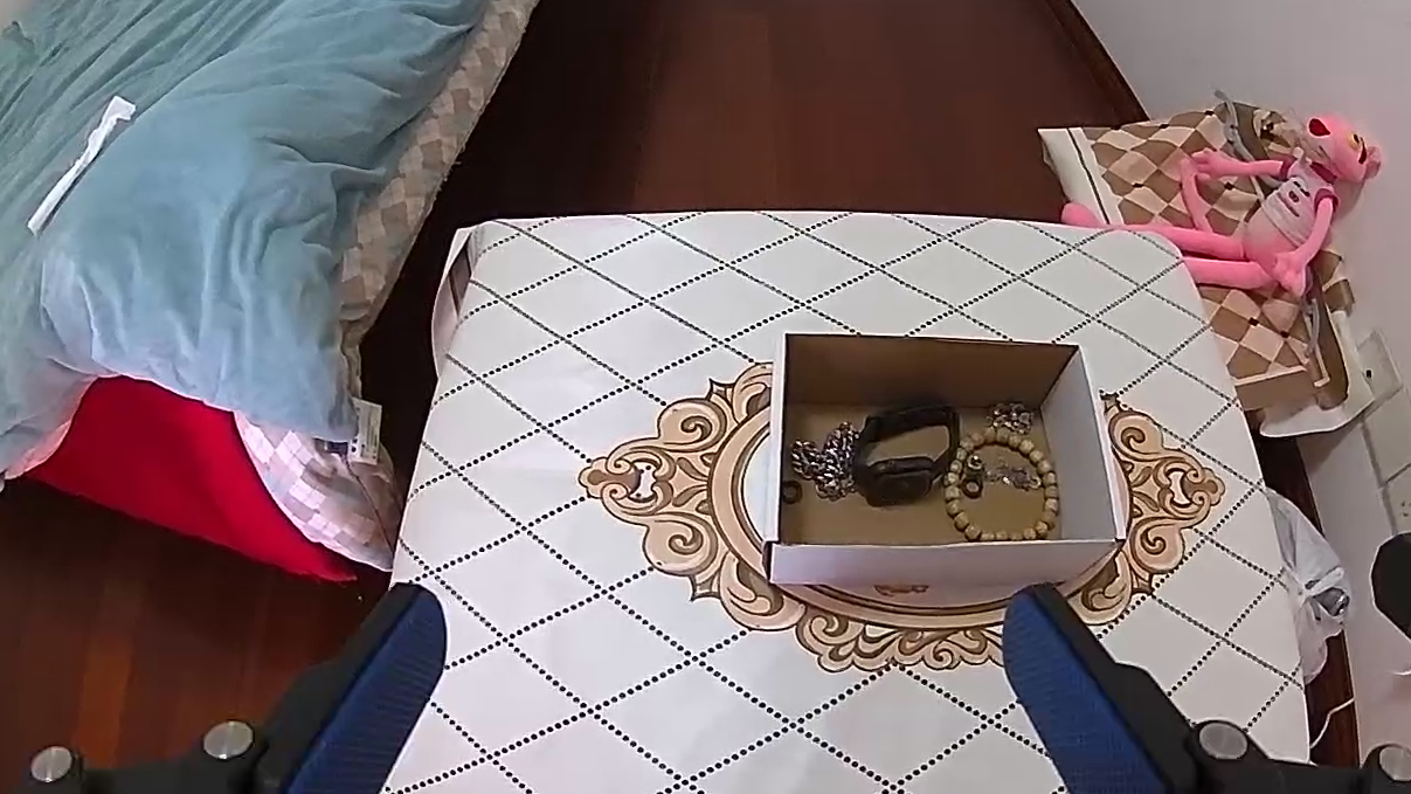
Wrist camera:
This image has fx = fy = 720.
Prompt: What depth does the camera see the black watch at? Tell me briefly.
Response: 38.4 cm or so.

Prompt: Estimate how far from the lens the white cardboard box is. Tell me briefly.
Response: The camera is 41.6 cm from the white cardboard box.

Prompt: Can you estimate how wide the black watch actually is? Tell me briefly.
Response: Roughly 6.1 cm.

